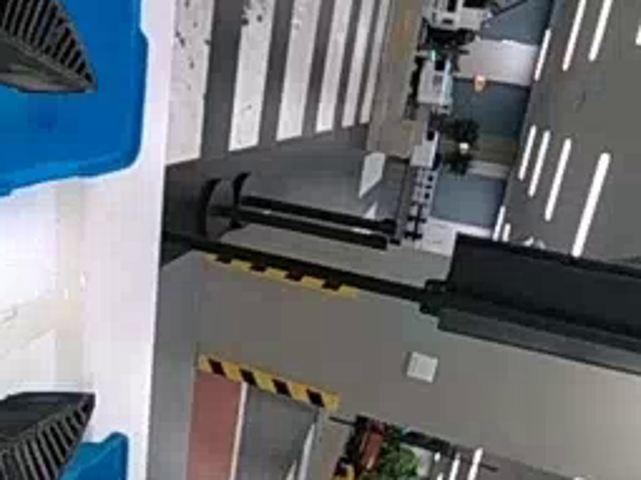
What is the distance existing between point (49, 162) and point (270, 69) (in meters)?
2.79

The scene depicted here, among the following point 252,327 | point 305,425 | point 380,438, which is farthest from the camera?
point 380,438

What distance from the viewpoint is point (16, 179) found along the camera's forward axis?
37.4 centimetres

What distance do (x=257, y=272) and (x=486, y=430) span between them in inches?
52.21

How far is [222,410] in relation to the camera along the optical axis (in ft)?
11.73

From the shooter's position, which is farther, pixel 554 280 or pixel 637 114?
pixel 637 114

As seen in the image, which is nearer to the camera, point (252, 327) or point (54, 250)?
point (54, 250)

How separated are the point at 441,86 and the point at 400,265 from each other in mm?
7048

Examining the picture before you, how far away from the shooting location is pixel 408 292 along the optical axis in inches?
68.90

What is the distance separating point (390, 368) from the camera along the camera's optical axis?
2651 millimetres

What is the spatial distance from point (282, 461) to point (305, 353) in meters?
3.46

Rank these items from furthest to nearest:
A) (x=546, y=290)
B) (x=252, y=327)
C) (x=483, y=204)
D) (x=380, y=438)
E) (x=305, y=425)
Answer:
(x=483, y=204) → (x=380, y=438) → (x=305, y=425) → (x=252, y=327) → (x=546, y=290)

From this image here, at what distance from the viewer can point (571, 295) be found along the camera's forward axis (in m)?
1.70

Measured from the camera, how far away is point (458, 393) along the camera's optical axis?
101.95 inches

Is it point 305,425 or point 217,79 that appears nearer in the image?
point 217,79

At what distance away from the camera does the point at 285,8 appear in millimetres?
3060

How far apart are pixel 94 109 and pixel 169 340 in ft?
7.35

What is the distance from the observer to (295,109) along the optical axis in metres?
3.64

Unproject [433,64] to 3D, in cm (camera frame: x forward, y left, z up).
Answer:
(902.4, -184.0, 288.9)

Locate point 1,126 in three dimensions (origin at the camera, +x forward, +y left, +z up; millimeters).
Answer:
(435, 265, 94)

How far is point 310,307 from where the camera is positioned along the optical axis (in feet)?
8.82

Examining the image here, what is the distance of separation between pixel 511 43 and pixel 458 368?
942.7 centimetres

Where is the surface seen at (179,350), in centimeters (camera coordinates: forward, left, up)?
(271.7, 71.5, -56.1)
